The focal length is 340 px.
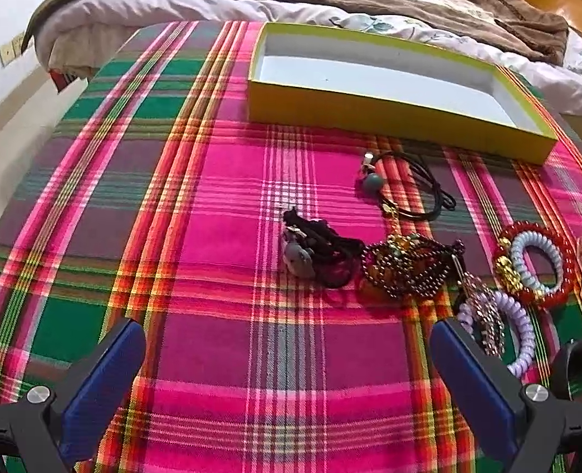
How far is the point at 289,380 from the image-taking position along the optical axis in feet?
0.447

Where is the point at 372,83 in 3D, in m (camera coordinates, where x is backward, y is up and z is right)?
(-0.300, 0.147, 0.080)

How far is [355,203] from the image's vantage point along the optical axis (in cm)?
20.3

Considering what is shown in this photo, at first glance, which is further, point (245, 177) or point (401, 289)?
point (245, 177)

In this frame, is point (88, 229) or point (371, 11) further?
point (371, 11)

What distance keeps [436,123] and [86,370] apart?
0.852ft

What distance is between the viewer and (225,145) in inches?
8.81

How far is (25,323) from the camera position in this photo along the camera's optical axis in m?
0.130

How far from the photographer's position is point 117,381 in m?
0.085

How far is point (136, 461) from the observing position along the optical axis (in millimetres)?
105

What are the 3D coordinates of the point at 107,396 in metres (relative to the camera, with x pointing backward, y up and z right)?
(-0.078, -0.045, -0.051)

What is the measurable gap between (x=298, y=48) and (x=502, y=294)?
0.995 feet

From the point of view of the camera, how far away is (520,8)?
3.424 ft

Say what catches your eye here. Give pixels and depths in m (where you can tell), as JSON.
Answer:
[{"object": "beaded bracelets", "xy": [405, 265]}, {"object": "empty yellow tray", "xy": [394, 115], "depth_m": 0.231}]

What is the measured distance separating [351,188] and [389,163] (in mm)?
44

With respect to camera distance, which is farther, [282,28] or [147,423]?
[282,28]

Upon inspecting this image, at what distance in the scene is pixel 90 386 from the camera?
70 millimetres

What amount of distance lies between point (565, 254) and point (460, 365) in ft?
0.552
